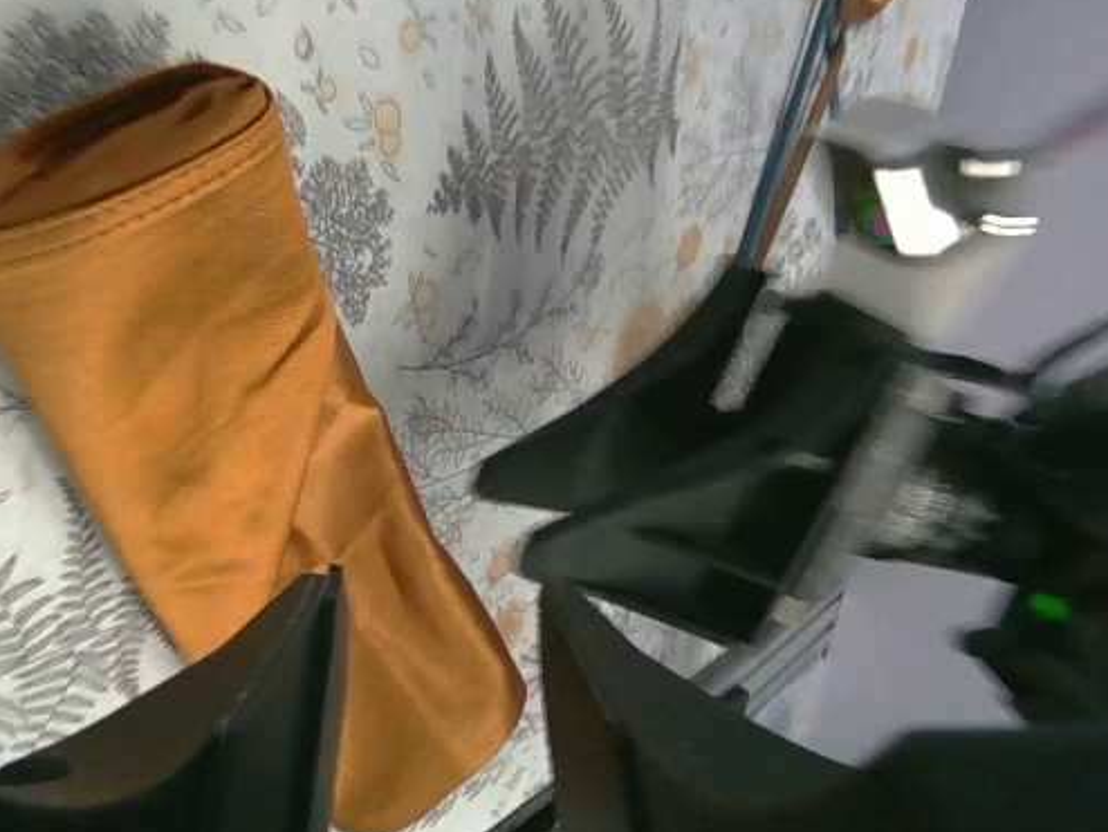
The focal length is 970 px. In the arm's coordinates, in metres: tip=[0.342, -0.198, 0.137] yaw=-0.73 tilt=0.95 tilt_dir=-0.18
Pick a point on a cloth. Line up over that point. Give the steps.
Cloth: at (124, 236)
Where the gripper would land: (72, 416)
Error right in the image ≈ 0.010 m
Error up in the image ≈ 0.040 m
Image right, in the arm's axes = (cos(yaw), sin(yaw)) = (cos(-0.73), sin(-0.73)) = (0.745, -0.667)
Image up, in the arm's axes = (-sin(yaw), cos(yaw)) = (0.667, 0.745)
Move = error right * image right + error up * image up = 0.010 * (0.745, -0.667) + 0.040 * (0.667, 0.745) = (0.034, 0.023) m
Goal = tip + move = (0.342, -0.198) + (0.034, 0.023) = (0.376, -0.175) m
Length of the move = sqrt(0.034^2 + 0.023^2) = 0.041 m
Lined up to begin with (within 0.02 m)? 0.041 >= 0.02, so no
